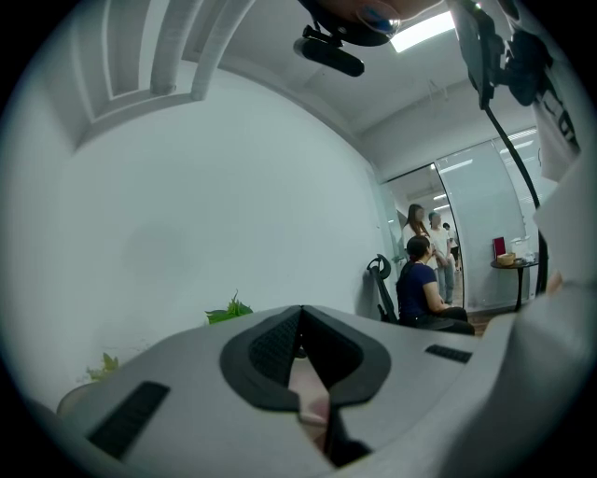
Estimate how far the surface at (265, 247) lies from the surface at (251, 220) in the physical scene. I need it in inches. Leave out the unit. 4.8
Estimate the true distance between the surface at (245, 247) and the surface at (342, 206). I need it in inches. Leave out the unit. 32.0
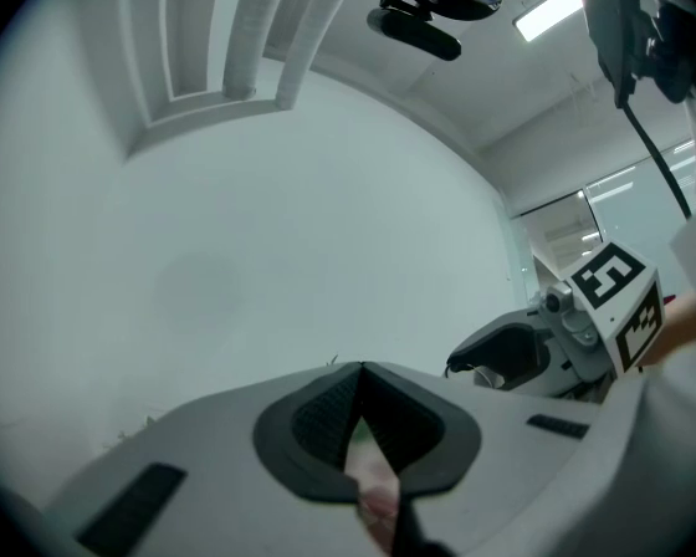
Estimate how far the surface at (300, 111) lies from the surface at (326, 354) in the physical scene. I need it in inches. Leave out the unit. 36.8
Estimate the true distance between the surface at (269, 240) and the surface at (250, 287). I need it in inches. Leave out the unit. 5.4
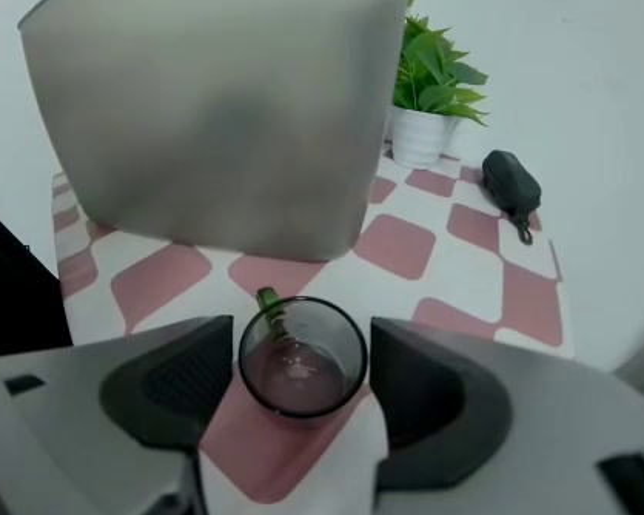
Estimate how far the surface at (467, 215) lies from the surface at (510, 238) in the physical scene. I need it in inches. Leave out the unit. 2.3
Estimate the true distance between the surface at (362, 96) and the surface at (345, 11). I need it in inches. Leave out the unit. 1.7
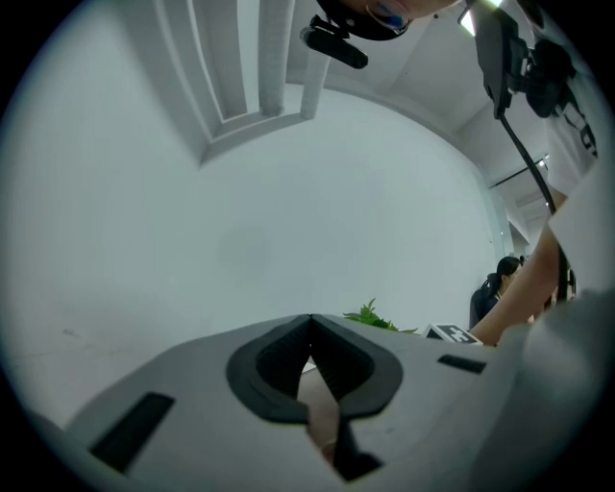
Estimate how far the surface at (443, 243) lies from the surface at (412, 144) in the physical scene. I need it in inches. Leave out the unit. 31.9
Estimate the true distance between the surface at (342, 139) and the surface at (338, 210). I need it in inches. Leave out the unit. 18.6
